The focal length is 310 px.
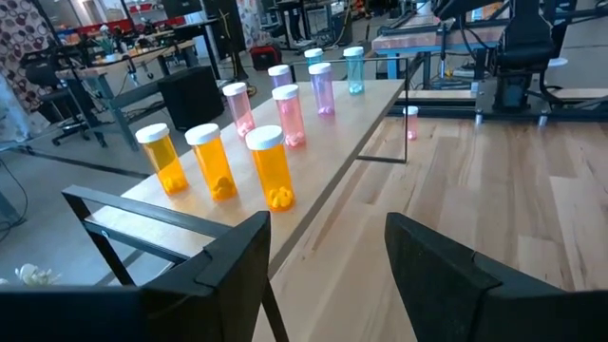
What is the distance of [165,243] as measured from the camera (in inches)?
8.93

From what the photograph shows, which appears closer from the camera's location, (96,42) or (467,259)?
(467,259)

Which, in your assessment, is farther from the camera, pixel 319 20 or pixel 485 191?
pixel 319 20

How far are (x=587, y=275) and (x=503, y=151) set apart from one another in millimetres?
263

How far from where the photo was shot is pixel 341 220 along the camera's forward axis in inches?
17.57

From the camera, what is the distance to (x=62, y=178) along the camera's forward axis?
279.2 cm

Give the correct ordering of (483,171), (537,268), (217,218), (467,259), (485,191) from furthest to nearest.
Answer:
(483,171), (485,191), (537,268), (217,218), (467,259)

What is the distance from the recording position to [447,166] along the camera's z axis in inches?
20.29

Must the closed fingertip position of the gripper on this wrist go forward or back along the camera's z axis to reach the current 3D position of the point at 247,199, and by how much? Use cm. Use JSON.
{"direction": "forward", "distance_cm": 15.4}

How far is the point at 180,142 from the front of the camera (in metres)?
3.024

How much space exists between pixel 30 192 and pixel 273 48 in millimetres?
3713

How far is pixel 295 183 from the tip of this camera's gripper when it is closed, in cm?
16.3

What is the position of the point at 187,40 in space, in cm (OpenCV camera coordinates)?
(-138.1, -155.6, 356.7)

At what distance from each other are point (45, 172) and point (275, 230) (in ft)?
12.361

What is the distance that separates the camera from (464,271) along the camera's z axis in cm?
6.5

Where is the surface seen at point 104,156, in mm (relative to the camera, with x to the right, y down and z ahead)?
(-2011, -173, 3051)

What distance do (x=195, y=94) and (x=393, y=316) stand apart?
308.3 cm

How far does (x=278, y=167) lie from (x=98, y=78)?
10.343ft

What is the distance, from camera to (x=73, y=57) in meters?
2.875

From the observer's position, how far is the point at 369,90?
0.455 m

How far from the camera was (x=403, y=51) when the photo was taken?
165.0 cm

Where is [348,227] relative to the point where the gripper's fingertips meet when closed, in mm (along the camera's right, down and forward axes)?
(49, 57, 322)

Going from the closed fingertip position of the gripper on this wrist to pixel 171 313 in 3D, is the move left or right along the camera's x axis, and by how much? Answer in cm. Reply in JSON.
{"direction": "left", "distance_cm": 2.7}

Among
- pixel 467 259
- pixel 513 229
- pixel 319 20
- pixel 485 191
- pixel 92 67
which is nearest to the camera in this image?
pixel 467 259

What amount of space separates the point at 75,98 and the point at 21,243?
1.656 metres

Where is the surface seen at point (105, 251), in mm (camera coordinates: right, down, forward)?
(-192, 74, 292)
